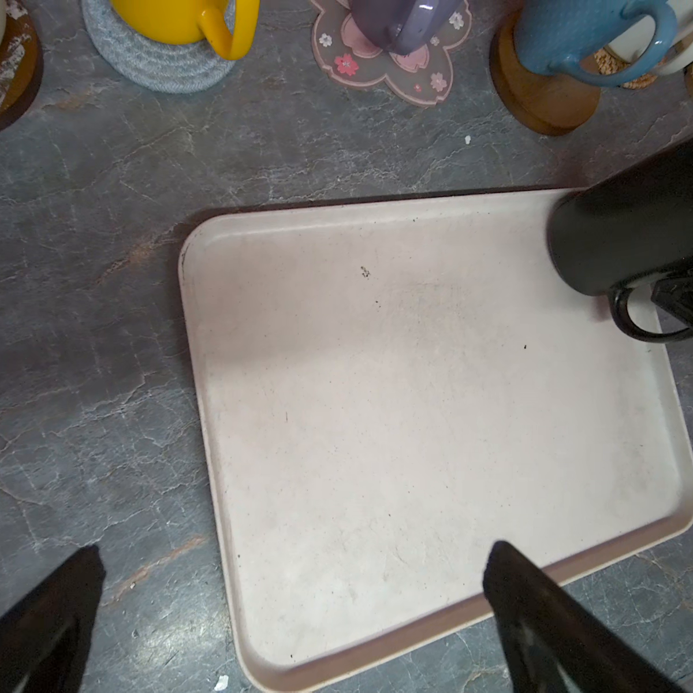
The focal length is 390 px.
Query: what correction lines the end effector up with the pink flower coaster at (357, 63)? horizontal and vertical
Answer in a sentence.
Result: The offset is 50 millimeters to the right and 133 millimeters up.
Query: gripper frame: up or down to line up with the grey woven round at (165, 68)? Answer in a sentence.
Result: In the gripper frame, the vertical direction toward the grey woven round at (165, 68) is up.
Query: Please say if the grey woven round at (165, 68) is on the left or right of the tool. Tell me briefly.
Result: Confirmed: left.
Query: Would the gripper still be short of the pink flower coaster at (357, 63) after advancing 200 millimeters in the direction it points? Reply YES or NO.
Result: YES
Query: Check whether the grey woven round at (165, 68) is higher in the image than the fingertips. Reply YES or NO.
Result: YES.
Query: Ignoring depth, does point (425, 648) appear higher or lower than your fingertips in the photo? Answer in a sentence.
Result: In the photo, point (425, 648) appears lower than the fingertips.
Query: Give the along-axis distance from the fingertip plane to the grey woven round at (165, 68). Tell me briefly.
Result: 246 millimeters forward.
